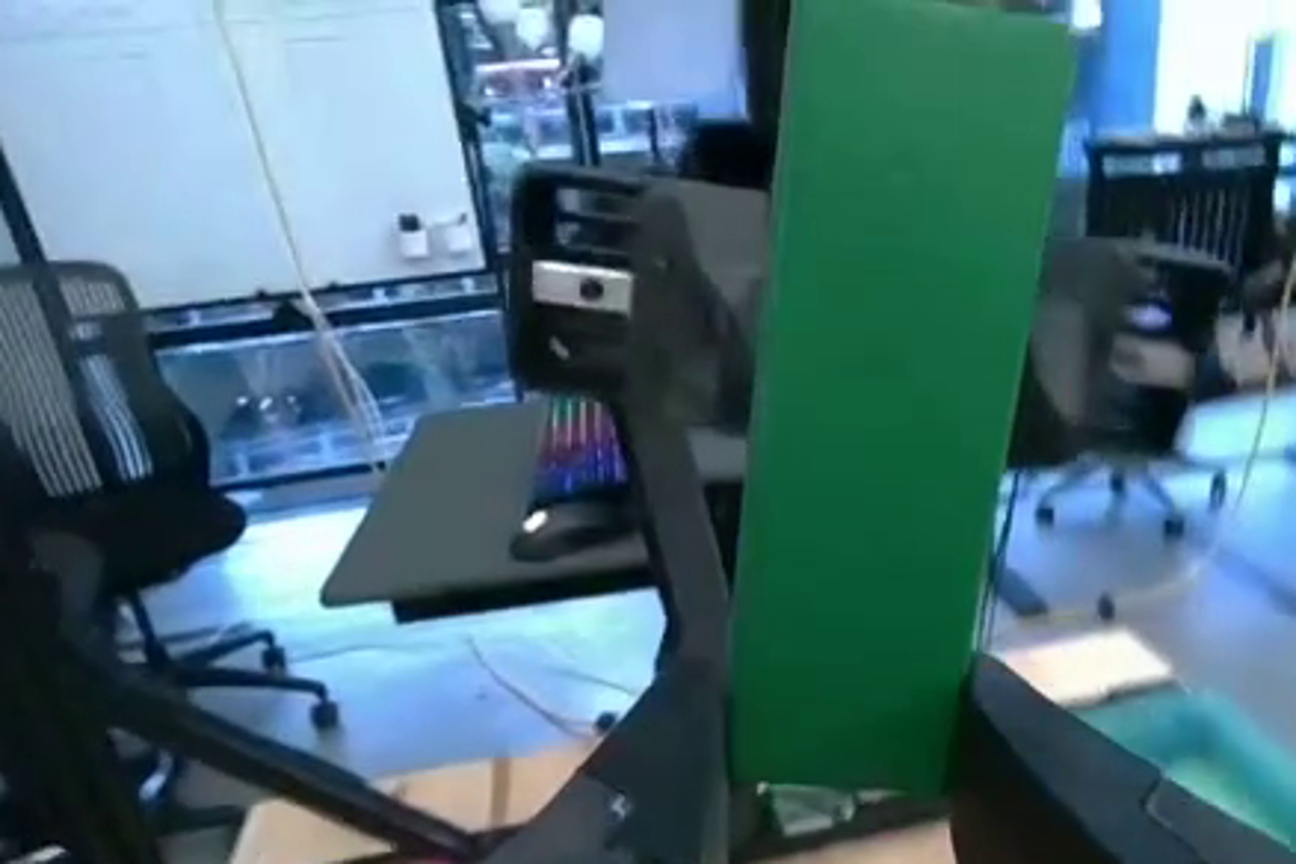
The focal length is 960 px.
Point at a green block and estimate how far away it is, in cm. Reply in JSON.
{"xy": [930, 84], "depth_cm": 7.6}
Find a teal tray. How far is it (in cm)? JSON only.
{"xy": [1188, 729], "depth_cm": 70.7}
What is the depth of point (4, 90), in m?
2.494
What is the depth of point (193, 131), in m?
2.646
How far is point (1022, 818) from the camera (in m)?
0.078
